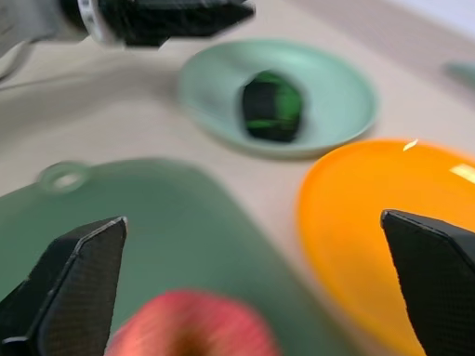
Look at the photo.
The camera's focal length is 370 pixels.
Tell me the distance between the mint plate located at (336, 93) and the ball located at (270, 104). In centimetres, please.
11.7
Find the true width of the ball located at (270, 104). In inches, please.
2.1
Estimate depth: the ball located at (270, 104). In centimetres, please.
31.5
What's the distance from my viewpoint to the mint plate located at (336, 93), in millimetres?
391
